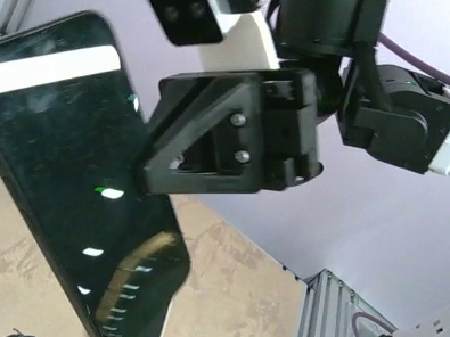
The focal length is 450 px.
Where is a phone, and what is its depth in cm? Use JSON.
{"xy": [49, 101], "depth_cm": 16.6}
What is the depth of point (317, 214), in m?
0.813
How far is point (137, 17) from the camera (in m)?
0.731
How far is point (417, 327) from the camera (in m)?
0.504
